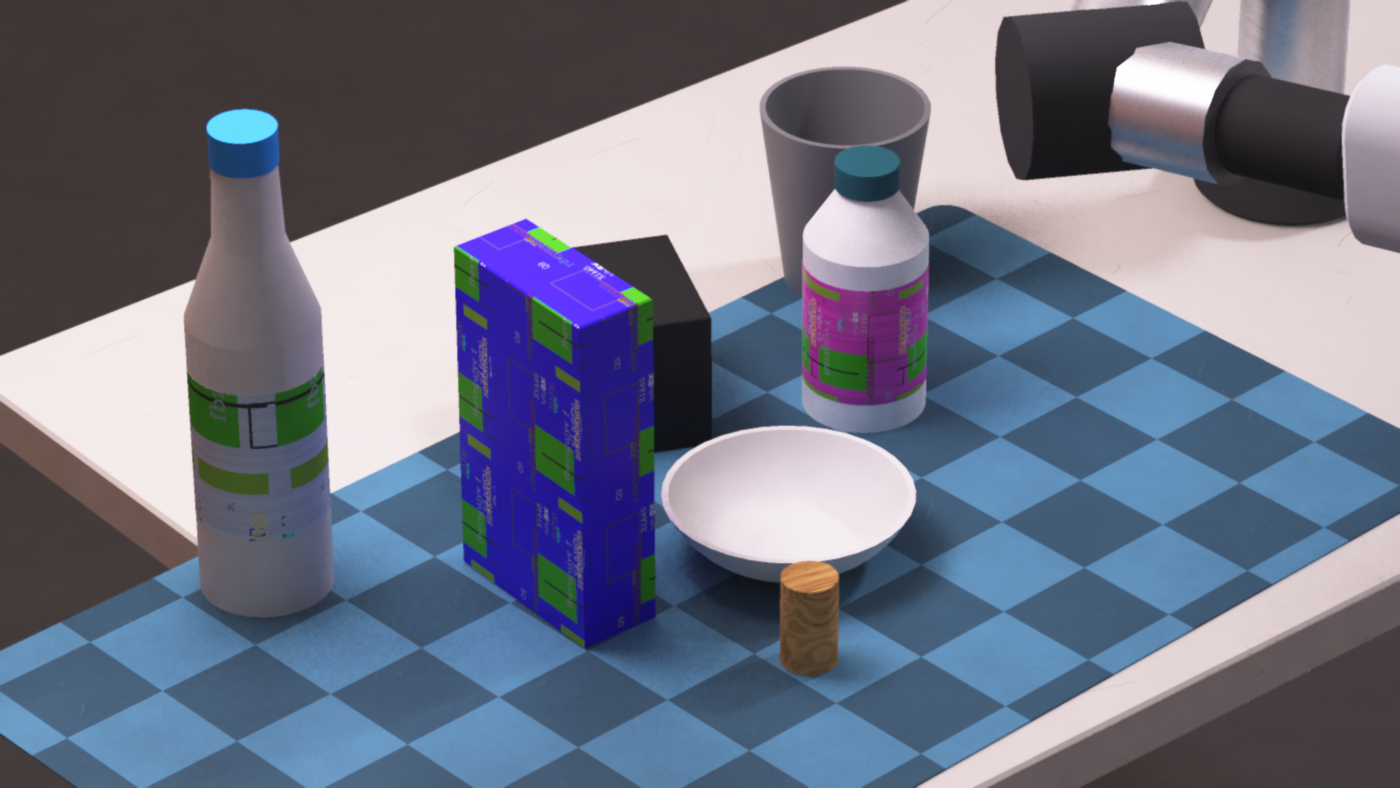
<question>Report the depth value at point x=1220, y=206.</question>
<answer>Roughly 8.8 feet.</answer>
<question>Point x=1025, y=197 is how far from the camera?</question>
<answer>About 8.8 feet.</answer>
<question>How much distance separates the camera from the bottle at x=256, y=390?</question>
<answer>Close to 7.6 feet.</answer>
